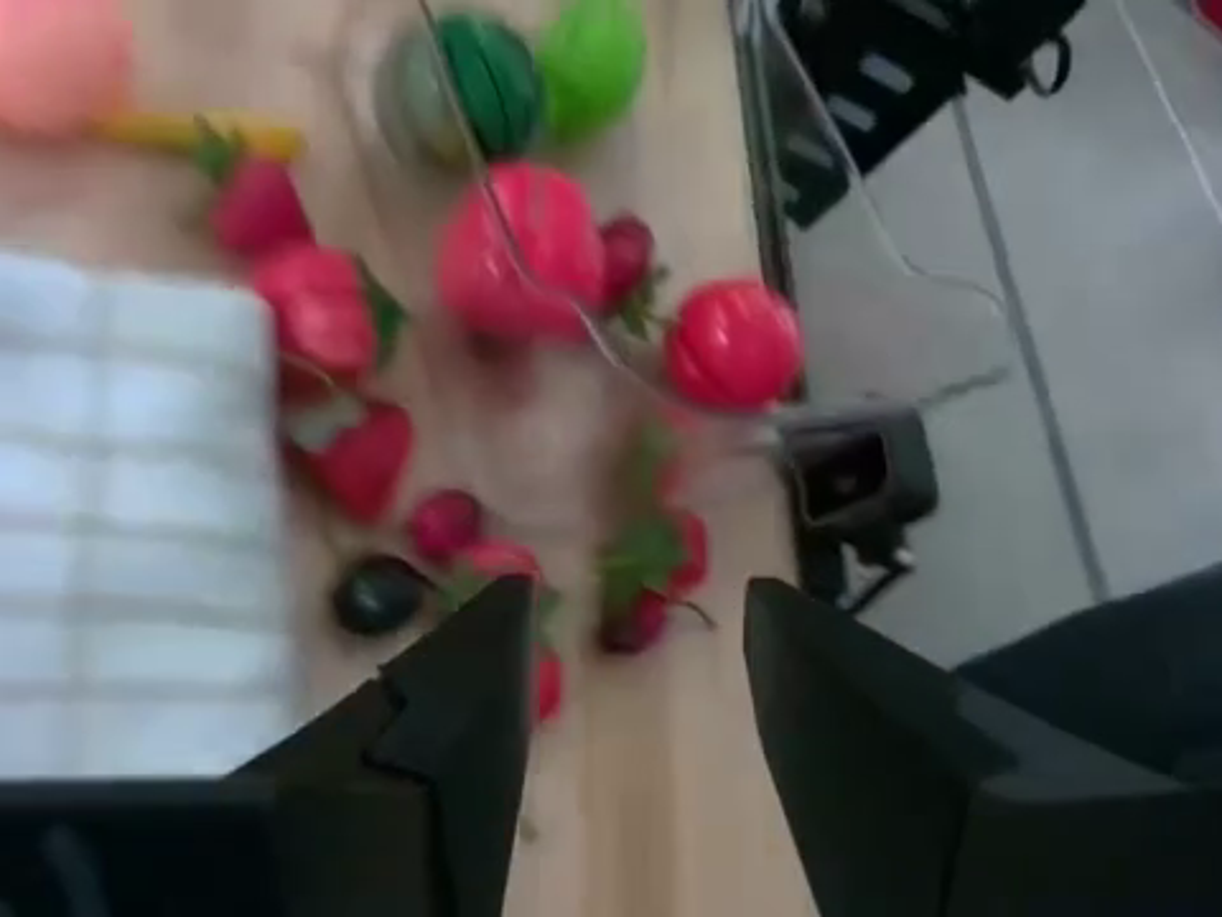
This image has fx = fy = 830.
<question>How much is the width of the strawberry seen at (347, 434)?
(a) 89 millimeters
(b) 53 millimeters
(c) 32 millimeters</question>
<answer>(c)</answer>
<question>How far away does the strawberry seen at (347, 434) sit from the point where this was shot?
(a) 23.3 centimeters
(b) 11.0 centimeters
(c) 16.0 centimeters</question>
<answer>(a)</answer>
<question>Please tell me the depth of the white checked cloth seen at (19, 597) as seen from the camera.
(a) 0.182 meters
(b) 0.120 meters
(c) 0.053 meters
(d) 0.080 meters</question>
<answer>(a)</answer>
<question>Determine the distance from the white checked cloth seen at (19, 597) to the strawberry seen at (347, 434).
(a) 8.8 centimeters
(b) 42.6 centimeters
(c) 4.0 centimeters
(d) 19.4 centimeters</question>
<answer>(a)</answer>
